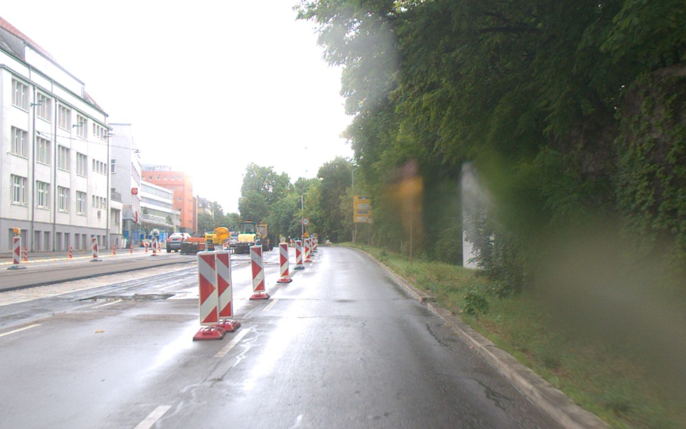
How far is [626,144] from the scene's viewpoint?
46.0ft

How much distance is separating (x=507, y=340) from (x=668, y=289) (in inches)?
146

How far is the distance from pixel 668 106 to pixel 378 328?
575cm

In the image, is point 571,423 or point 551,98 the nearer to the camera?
point 571,423

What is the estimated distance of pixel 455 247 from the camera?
141ft

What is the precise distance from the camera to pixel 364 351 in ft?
35.2

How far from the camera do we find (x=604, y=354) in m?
8.97

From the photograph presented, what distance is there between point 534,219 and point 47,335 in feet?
31.3

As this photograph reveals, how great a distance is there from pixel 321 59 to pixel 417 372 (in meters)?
10.3

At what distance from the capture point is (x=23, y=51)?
69958mm

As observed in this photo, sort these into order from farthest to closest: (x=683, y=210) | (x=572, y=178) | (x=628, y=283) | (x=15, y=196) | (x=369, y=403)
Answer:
(x=15, y=196) → (x=572, y=178) → (x=628, y=283) → (x=683, y=210) → (x=369, y=403)

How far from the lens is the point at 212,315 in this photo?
1237cm

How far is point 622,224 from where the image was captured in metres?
14.2

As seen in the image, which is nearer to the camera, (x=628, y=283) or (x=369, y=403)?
(x=369, y=403)

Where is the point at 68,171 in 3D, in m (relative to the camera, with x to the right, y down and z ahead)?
(-26.88, -4.03, 79.65)

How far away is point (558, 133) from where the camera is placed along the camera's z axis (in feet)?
52.3

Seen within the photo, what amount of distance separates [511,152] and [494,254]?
7126mm

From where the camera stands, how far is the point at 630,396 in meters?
6.10

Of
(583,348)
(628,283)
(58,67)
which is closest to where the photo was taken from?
(583,348)

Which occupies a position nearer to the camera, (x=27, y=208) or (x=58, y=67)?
(x=27, y=208)

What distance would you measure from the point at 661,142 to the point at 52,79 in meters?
71.4

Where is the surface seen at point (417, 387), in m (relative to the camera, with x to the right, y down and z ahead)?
(0.77, 1.71, 8.25)

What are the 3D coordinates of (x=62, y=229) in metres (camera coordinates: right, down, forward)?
(-26.82, 1.39, 77.48)
